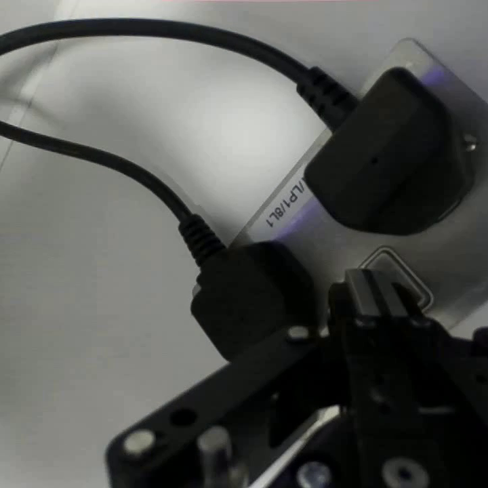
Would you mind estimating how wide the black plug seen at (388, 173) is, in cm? 4.8 cm.
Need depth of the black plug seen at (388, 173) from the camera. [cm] 14.7 cm.
